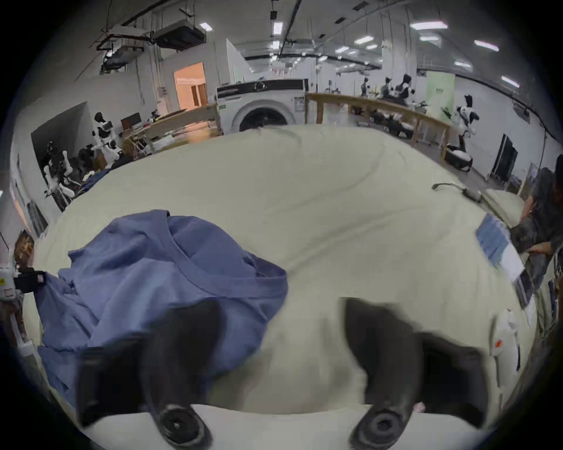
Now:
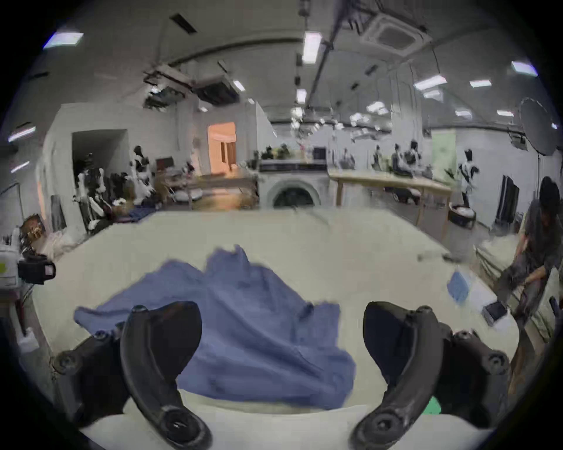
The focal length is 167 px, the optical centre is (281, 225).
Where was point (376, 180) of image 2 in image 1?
[365, 101]
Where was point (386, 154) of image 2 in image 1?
[375, 87]
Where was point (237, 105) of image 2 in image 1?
[204, 45]
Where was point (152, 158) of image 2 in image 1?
[117, 120]
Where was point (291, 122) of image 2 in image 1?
[269, 57]
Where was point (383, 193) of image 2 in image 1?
[371, 123]
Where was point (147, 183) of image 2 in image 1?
[113, 146]
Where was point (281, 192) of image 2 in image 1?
[248, 116]
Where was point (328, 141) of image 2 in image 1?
[311, 74]
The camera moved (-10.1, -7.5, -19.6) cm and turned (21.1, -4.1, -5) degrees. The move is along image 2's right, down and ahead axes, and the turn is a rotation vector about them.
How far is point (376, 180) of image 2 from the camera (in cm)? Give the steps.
Match in image 1: (365, 101)
Lens distortion: too large to triangulate
Depth by eye: about 125.3 cm
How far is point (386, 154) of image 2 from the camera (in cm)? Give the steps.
Match in image 1: (375, 87)
Lens distortion: too large to triangulate
Depth by eye: about 527.5 cm
